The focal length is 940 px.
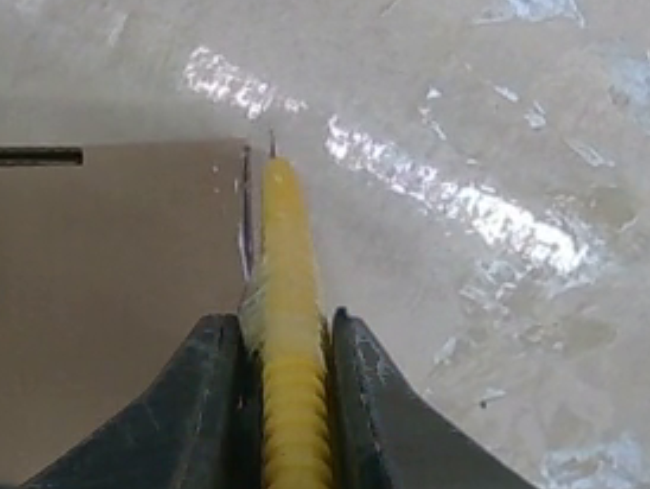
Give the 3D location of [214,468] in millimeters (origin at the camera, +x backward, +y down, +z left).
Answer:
(-88, 21, 10)

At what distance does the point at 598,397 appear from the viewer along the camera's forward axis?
0.907 ft

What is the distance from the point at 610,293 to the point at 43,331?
159 millimetres

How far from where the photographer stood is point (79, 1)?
0.257 metres

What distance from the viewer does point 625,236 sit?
0.893ft

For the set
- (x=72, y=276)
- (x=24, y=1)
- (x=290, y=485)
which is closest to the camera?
(x=290, y=485)

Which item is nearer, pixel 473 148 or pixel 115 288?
pixel 115 288

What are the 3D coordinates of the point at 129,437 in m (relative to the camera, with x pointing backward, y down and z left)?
(-0.093, 0.019, 0.020)

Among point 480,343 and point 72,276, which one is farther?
point 480,343

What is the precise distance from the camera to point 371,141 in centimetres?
26.6

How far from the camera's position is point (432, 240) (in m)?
0.269

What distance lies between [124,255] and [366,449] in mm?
149

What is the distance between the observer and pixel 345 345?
0.127m

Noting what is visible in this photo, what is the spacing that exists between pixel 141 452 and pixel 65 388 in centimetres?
15.1

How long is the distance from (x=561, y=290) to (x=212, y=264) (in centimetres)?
10.5

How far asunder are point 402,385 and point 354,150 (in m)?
0.160

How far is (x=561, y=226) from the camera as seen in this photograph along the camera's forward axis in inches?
10.67

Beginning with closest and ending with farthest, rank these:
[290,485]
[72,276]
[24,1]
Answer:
[290,485] → [72,276] → [24,1]

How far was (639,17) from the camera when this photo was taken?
26.6 cm

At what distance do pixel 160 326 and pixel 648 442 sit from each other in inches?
5.87

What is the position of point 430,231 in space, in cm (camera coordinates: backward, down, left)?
(-26.9, -0.4, -3.0)

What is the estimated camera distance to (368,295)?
270 mm

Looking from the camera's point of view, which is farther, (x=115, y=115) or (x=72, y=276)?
(x=115, y=115)
